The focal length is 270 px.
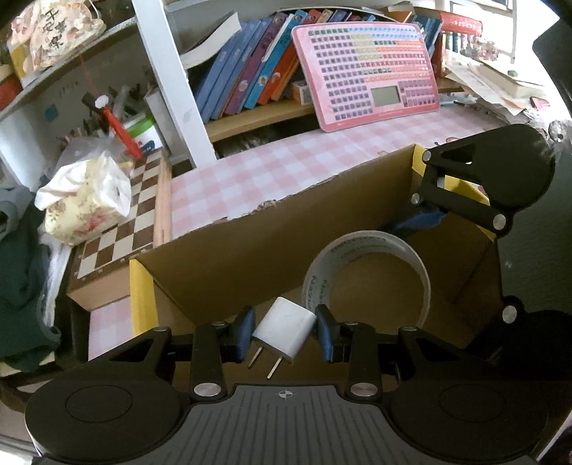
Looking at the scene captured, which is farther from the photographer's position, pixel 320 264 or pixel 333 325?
pixel 320 264

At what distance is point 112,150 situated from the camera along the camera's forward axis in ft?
1.24

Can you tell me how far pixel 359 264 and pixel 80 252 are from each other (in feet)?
1.18

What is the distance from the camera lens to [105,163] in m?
0.28

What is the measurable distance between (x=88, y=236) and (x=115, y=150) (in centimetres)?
18.7

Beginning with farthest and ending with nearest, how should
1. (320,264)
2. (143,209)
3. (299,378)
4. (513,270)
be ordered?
1. (143,209)
2. (299,378)
3. (320,264)
4. (513,270)

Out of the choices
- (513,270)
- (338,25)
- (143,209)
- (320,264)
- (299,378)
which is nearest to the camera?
(513,270)

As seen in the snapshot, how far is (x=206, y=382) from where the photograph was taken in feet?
0.20

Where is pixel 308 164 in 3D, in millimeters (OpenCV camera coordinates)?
(32, -126, 396)

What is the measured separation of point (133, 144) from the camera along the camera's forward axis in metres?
0.39

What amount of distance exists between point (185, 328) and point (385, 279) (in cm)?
18.8

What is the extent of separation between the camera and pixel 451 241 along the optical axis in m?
0.19

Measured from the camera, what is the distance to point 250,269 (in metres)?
0.21

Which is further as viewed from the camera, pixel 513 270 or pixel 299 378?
pixel 299 378

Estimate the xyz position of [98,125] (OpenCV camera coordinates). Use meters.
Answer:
(-0.447, -0.286, 0.465)

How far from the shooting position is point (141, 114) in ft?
1.40

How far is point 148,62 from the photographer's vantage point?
454mm

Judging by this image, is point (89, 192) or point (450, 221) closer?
point (450, 221)

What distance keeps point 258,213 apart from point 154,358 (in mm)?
120

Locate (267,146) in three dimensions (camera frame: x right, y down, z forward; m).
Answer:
(-0.035, -0.178, 0.453)

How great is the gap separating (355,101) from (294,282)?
386 mm

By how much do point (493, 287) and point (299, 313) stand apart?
0.16 meters

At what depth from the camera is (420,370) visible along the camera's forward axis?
0.06 metres
